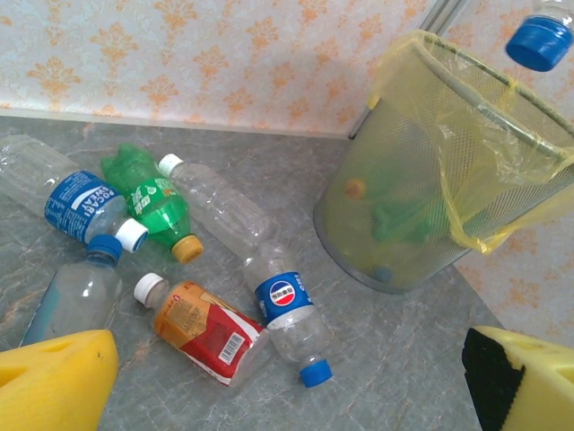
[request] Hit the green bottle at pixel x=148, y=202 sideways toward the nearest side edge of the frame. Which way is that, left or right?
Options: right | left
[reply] left
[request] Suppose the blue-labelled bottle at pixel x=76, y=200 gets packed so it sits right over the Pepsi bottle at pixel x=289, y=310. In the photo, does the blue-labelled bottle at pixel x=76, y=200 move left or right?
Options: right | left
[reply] right
